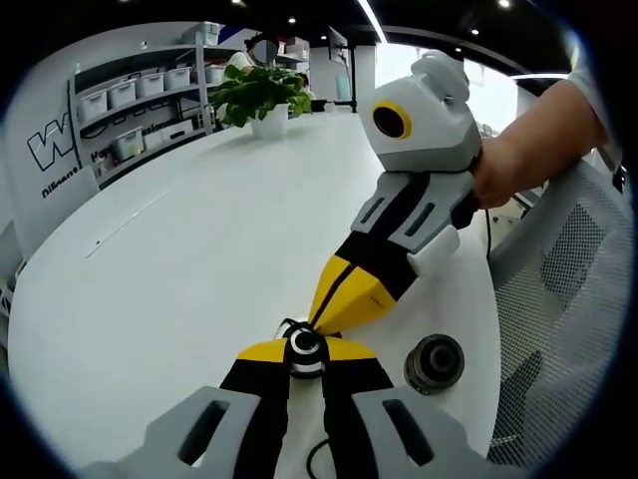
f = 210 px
The point at (352, 118) from the small metal wheel at (304, 343), distance, in m?
=> Around 1.366 meters, point to point.
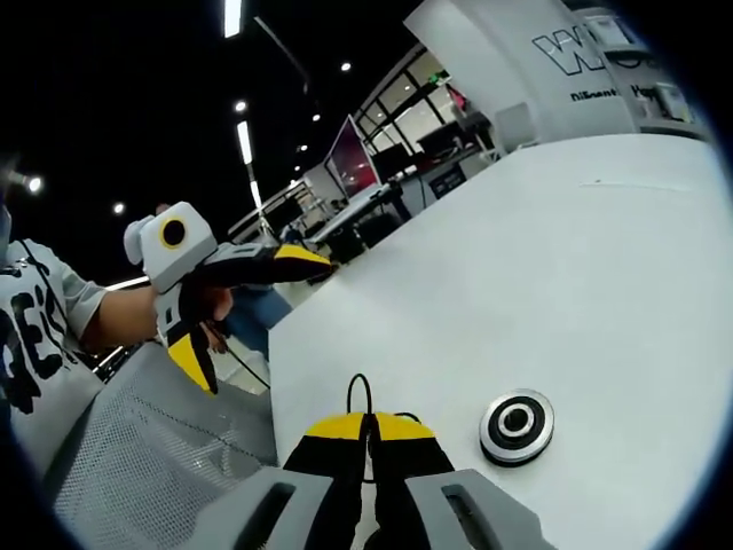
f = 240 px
The point at (414, 102) from the point at (230, 248), distance, in m?
=> Around 3.688 meters, point to point.
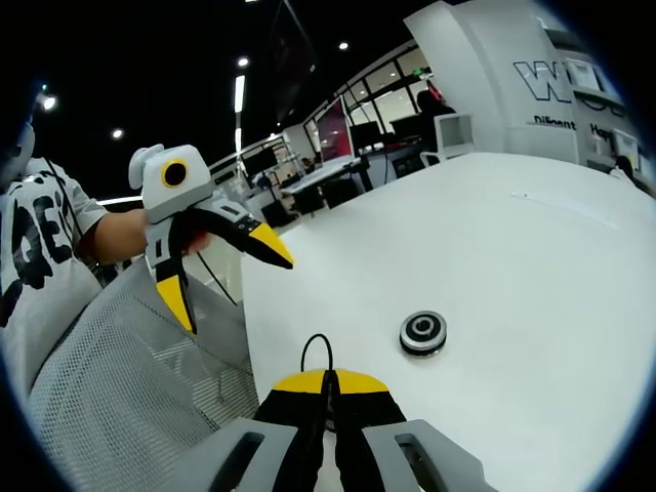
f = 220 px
The point at (338, 209) from the point at (262, 171), distance, in m?
=> Around 2.813 meters, point to point.
